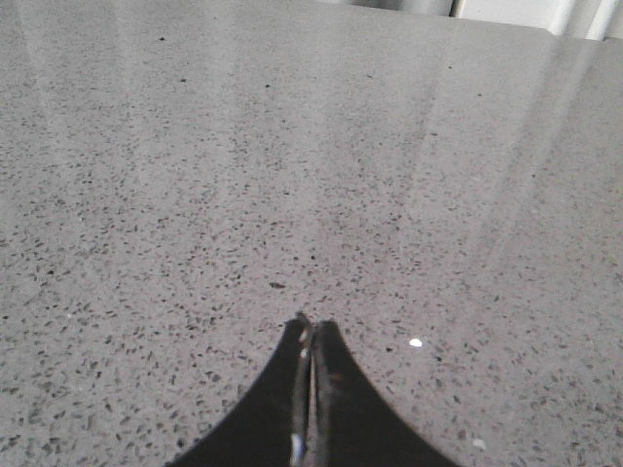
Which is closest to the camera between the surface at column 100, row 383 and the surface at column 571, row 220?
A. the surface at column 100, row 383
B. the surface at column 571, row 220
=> A
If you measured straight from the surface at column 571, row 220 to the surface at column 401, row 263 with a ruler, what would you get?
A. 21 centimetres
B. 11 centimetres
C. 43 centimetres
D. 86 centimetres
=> B
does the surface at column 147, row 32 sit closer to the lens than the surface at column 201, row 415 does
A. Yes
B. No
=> B
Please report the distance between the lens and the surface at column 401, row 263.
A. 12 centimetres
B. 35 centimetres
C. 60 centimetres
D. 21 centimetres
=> D
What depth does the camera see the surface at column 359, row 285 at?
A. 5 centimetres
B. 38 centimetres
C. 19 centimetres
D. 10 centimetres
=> C
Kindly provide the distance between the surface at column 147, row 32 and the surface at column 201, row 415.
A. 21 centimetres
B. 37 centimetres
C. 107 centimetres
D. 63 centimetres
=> B
